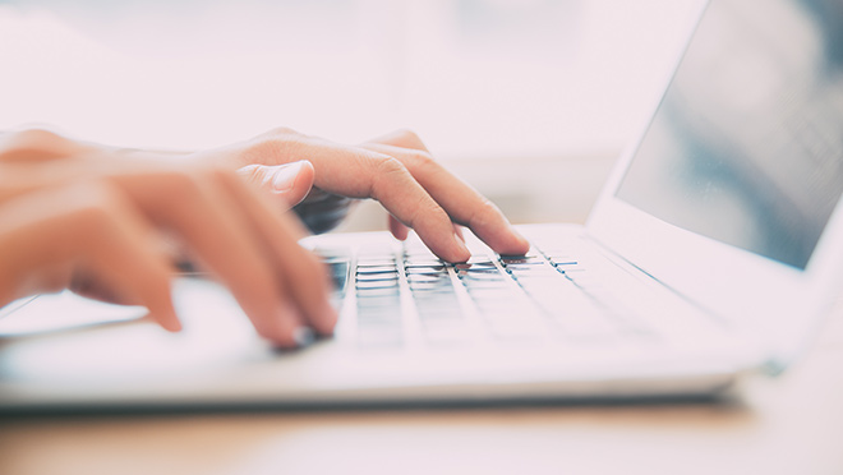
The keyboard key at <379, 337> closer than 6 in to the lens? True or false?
False.

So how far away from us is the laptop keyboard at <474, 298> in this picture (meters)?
0.239 m.

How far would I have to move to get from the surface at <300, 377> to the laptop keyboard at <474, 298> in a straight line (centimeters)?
8.3 cm.

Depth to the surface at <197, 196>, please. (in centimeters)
19.9 cm.

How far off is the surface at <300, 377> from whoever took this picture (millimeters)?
178 mm.

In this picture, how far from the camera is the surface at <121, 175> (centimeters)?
20.2 cm.

